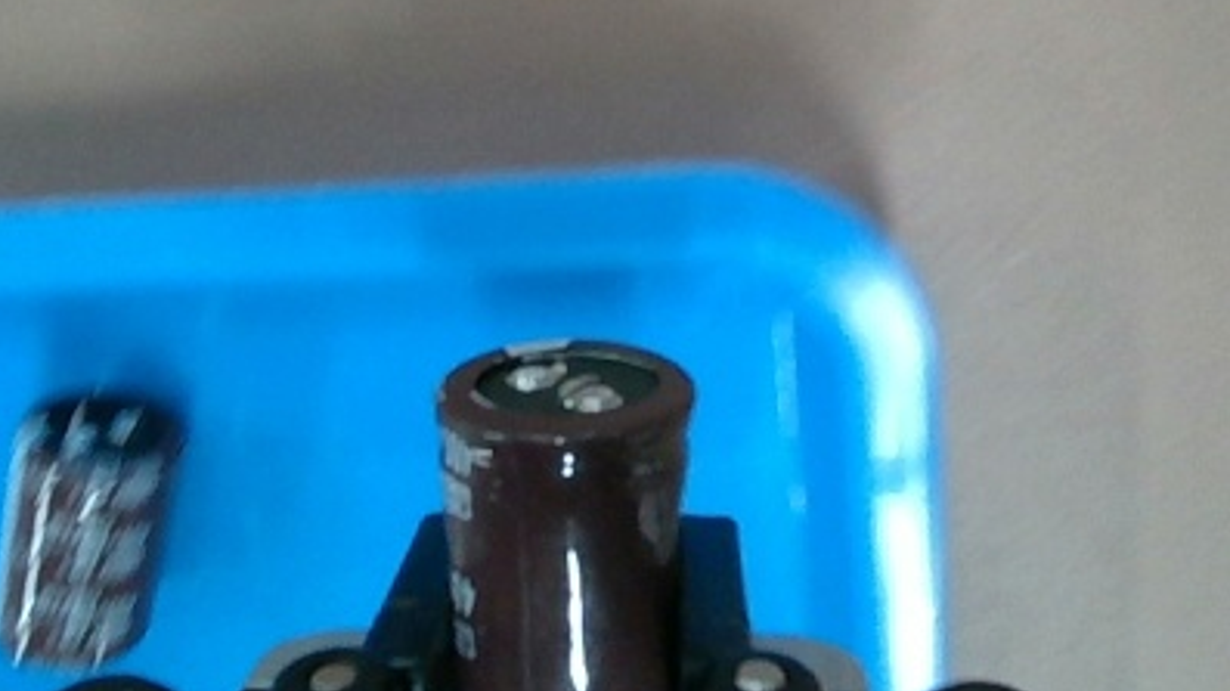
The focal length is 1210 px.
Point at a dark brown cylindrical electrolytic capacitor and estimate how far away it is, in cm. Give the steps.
Pixel: (562, 432)
Endpoints: (456, 622), (673, 622)
Size in pixels = 673 − 456 = 217 px
Actual size ≈ 2.4 cm
Depth = focal length × actual size / size in pixels = 1210 × 2.4 / 217 = 13.4 cm
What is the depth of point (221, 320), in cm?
23.6
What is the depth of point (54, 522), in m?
0.22
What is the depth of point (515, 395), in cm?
13.9
